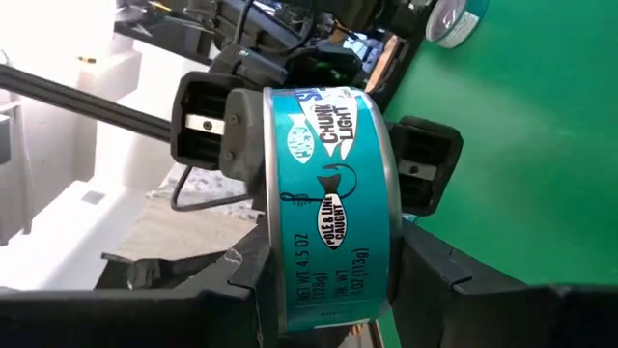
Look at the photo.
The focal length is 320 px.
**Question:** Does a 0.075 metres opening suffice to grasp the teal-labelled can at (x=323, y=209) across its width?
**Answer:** yes

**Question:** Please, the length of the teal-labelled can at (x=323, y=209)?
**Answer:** approximately 0.072 metres

